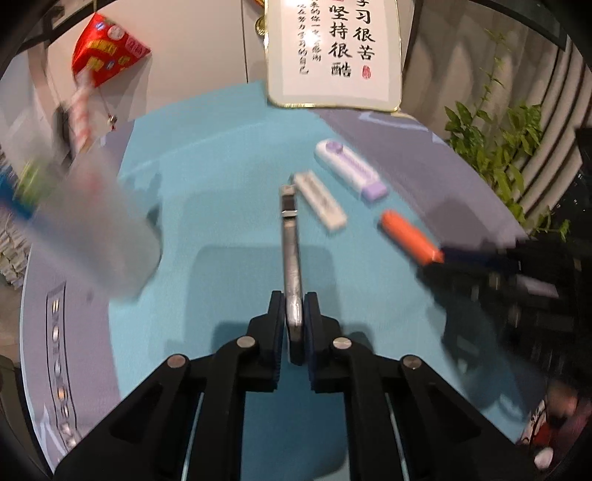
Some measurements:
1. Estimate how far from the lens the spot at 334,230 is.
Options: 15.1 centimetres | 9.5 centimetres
15.1 centimetres
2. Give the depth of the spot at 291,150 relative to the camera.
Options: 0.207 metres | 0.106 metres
0.207 metres
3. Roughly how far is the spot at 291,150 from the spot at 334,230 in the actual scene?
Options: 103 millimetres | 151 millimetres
103 millimetres
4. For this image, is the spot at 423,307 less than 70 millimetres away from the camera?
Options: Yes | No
No
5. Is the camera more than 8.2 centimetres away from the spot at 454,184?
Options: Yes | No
Yes
